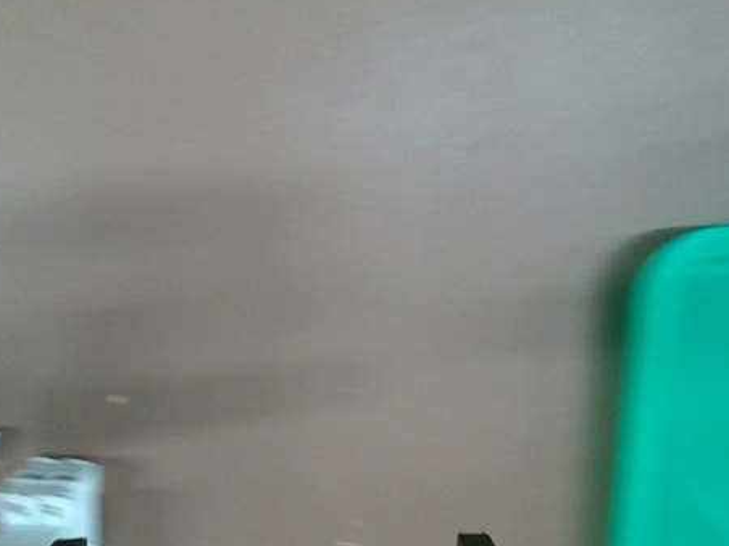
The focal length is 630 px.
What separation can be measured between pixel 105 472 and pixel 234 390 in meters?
0.089

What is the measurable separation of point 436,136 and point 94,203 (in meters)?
0.176

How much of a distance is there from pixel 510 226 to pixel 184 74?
0.181m

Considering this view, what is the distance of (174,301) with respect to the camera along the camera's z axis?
322 mm

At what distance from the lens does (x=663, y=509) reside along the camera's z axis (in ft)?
1.228

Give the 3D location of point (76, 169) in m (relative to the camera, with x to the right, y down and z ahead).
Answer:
(-0.144, -0.052, 0.305)

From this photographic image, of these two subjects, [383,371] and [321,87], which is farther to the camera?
[383,371]

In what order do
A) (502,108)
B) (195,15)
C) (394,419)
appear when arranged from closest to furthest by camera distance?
(195,15) < (502,108) < (394,419)

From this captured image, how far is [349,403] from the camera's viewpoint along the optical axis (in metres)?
0.343

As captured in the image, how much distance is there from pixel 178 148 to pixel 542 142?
0.183 m

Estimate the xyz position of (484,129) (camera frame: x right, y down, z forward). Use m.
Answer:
(0.059, -0.071, 0.324)

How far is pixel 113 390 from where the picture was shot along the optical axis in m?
0.327

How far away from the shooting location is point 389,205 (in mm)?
326

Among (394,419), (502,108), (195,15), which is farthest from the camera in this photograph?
(394,419)

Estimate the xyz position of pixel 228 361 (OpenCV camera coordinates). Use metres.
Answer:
(-0.074, 0.048, 0.331)

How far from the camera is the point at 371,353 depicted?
1.111ft

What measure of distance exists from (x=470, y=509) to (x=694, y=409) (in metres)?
0.140

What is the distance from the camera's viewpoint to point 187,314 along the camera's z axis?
1.063 ft

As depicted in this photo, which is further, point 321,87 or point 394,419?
point 394,419

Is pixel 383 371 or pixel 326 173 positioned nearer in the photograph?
pixel 326 173

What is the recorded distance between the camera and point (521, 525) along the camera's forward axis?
0.367 meters

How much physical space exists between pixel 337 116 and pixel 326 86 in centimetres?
1.5

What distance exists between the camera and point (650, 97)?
0.330m
